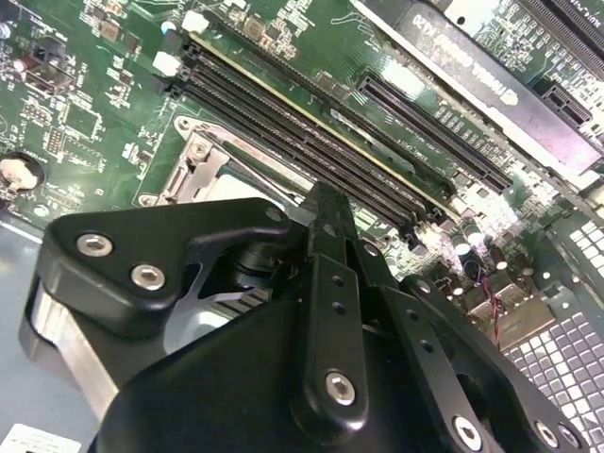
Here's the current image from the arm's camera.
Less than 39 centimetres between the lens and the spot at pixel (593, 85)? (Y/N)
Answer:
Y
